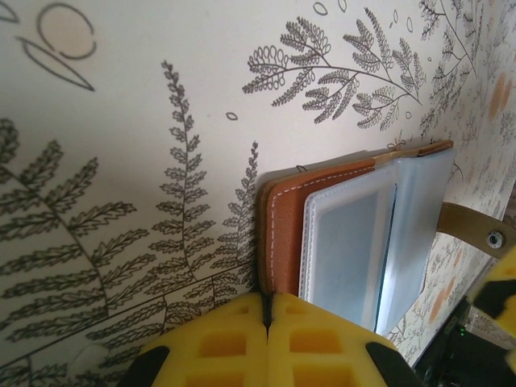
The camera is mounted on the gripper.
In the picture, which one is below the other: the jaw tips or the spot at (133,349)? the spot at (133,349)
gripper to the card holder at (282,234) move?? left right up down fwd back right by 0.4 cm; up by 2.4 cm; forward by 0.4 cm
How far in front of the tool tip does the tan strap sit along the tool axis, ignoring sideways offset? roughly 9.0 cm
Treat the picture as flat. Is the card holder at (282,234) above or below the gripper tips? above
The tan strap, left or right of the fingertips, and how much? right by 12.6 cm
